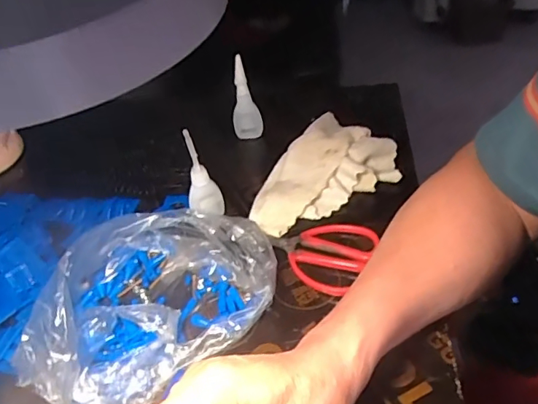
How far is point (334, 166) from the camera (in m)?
0.526
